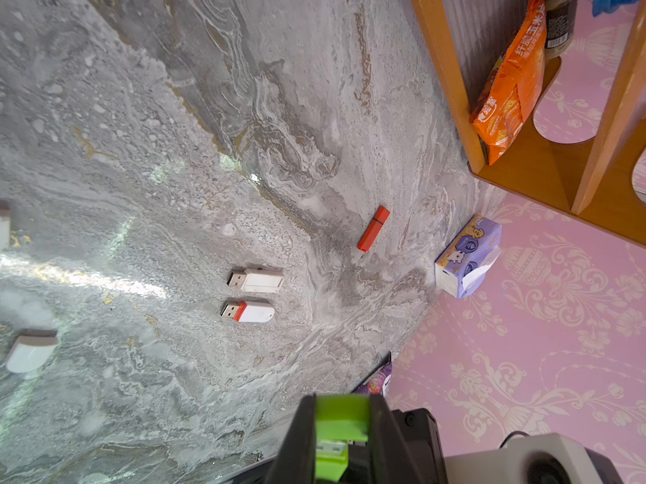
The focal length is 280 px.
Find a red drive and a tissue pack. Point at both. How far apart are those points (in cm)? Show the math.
Red drive: at (381, 215), depth ≈ 33.2 cm
Tissue pack: at (465, 263), depth ≈ 52.0 cm
Offset in the image plane ≈ 19.1 cm
Depth offset = 52.0 - 33.2 = 18.8 cm
Straight-line distance = sqrt(offset in the image plane^2 + depth offset^2) = sqrt(19.1^2 + 18.8^2) = 26.8 cm
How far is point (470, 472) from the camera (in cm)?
16.3
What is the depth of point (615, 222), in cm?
32.6
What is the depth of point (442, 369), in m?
0.69
